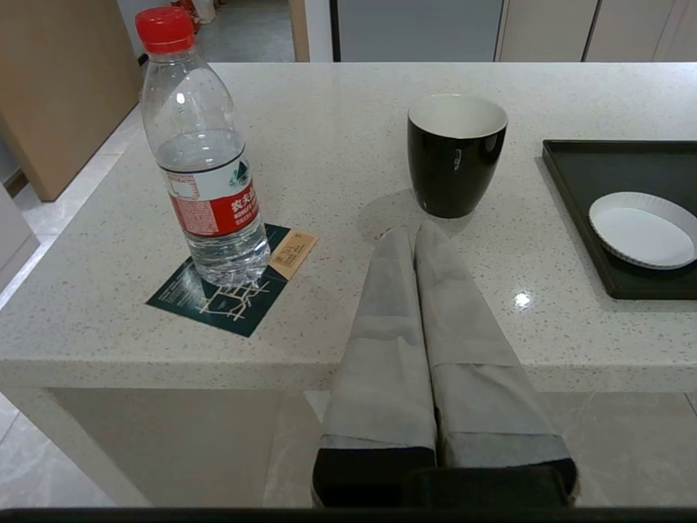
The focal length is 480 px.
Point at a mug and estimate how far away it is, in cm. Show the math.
Pixel: (457, 122)
Edges: (457, 94), (457, 217)
Apparent span = 217 − 94 = 123 px
Actual span ≈ 12.1 cm
Depth = focal length × actual span / apparent span = 480 × 12.1 / 123 = 47.2 cm
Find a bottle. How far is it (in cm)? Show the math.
Pixel: (195, 140)
Edges: (156, 160), (240, 135)
Apparent span = √((240 − 156)² + (160 − 135)²) = 88 px
Actual span ≈ 5.7 cm
Depth = focal length × actual span / apparent span = 480 × 5.7 / 88 = 31.1 cm
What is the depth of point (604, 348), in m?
0.357
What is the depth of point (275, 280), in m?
0.403
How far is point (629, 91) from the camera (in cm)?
68.5
